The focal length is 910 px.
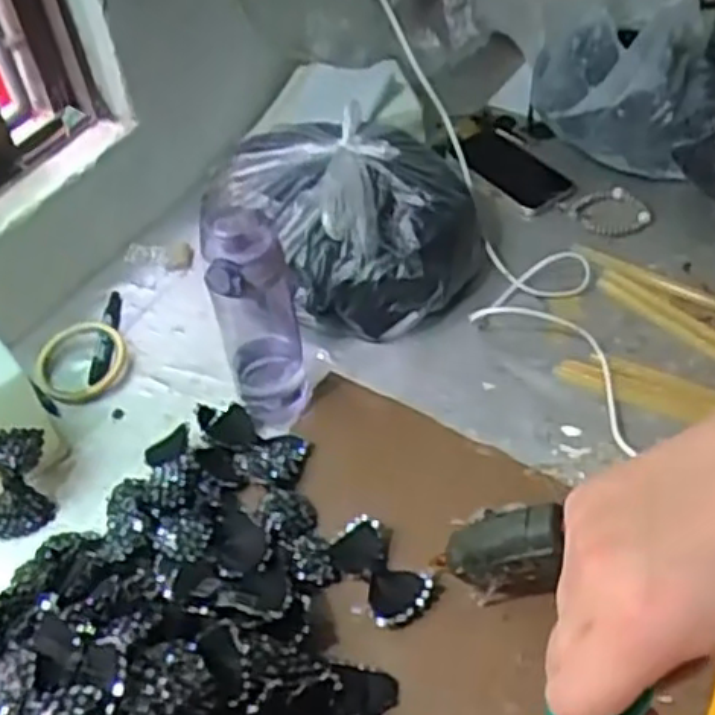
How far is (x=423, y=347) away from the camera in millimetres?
909

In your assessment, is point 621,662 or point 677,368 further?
point 677,368

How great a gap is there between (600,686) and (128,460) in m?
0.640

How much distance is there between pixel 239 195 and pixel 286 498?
0.331 meters

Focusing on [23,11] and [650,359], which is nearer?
[650,359]

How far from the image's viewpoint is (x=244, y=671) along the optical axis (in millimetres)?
615

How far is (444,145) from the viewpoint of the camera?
1.085 m

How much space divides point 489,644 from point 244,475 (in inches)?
10.03

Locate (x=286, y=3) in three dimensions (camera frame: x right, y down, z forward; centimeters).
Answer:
(-8.8, -44.3, 113.5)

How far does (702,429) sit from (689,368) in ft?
1.943

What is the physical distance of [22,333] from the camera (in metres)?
0.956

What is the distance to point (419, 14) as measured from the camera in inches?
44.92

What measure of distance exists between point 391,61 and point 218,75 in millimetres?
226

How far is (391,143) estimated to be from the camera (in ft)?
3.069

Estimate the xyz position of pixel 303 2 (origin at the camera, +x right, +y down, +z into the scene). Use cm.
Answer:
(-6.7, -44.3, 113.1)

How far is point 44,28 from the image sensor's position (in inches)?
38.52

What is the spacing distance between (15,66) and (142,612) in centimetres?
75.1

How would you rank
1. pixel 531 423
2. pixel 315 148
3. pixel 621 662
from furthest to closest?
pixel 315 148
pixel 531 423
pixel 621 662

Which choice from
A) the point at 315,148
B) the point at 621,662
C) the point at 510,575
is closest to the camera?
the point at 621,662

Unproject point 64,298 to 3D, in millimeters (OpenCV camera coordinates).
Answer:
(-319, -64, 995)

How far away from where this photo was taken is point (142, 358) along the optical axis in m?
0.941

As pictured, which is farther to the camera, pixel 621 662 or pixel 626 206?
pixel 626 206

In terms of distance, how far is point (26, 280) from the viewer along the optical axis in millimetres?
949
